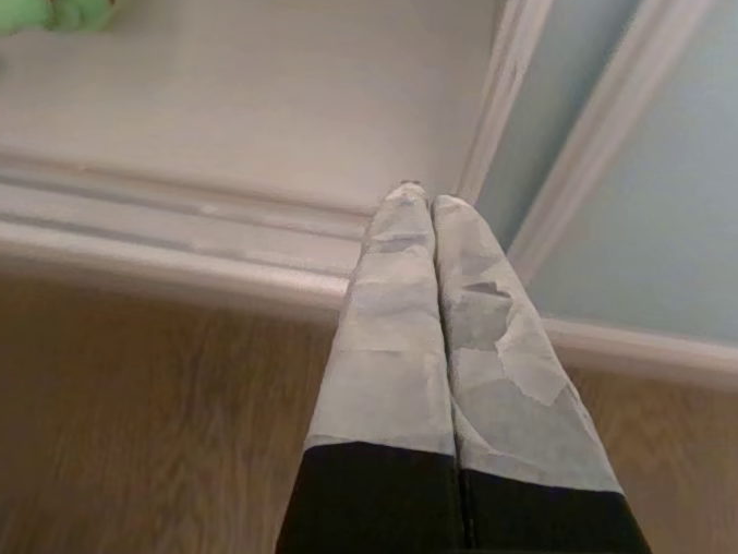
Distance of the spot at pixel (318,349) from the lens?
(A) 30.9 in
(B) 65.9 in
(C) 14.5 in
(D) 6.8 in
A

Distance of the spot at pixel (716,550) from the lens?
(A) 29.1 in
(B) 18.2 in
A

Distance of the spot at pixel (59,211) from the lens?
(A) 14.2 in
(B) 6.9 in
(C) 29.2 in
C

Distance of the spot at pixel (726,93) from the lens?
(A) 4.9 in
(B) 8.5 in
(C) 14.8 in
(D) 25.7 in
C

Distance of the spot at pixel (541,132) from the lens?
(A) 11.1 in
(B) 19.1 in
B

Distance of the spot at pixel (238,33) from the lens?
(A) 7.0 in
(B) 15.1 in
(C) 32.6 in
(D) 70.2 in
C

